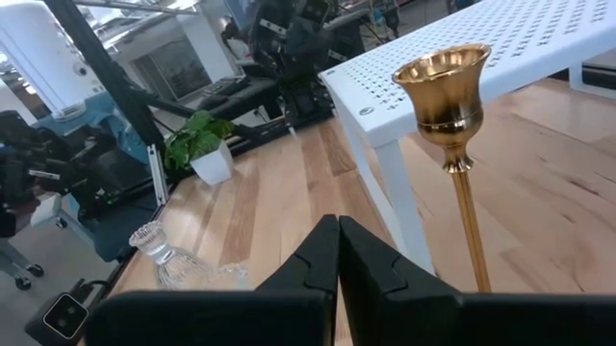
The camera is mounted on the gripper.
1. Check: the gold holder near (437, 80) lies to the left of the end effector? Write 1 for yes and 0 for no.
0
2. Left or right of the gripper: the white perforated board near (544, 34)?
Right.
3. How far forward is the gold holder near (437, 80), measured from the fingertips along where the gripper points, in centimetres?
~1.9 cm.
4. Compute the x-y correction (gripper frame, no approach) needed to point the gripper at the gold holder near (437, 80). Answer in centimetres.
Right: 3.4 cm; up: 4.8 cm.
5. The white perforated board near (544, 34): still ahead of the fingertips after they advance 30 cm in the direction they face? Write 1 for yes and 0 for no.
0
